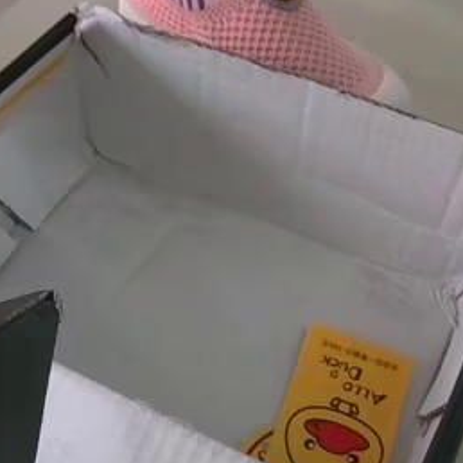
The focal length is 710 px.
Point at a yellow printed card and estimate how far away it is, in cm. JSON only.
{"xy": [338, 424], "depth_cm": 22.9}
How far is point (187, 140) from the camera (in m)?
0.267
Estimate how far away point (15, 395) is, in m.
0.084
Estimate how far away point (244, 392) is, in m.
0.238
